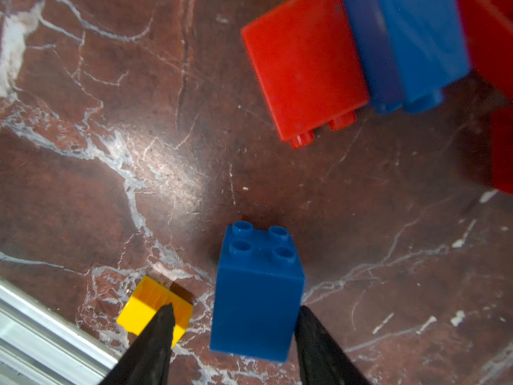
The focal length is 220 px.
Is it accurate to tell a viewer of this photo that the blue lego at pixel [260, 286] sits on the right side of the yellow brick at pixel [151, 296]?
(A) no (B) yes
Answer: (B)
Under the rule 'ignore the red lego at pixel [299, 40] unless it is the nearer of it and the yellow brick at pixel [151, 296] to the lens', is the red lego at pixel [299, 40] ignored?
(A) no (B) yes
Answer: (A)
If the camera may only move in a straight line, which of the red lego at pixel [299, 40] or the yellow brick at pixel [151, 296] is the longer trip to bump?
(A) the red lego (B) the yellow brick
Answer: (B)
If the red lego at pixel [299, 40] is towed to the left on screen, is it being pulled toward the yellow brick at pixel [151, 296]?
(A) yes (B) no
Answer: (A)
